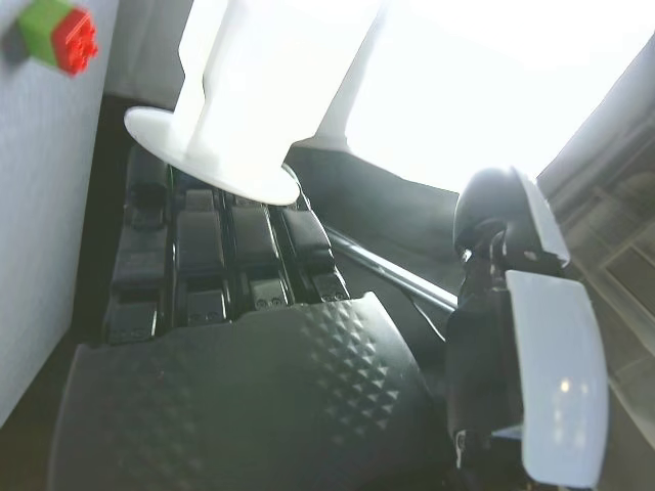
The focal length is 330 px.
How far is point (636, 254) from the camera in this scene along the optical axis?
4.836ft

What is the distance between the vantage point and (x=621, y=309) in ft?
4.85
